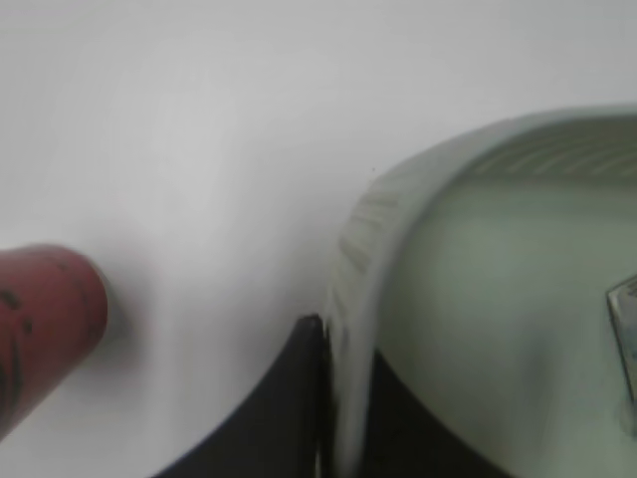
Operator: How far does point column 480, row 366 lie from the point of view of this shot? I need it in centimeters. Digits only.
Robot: 18
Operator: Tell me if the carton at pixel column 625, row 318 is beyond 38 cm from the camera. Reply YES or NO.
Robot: NO
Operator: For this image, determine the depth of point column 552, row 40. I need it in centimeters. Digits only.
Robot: 22
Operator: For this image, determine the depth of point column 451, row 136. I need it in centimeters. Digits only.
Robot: 22
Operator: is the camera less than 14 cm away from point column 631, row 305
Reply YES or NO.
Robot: NO
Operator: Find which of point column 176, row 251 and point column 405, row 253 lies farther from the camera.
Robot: point column 176, row 251
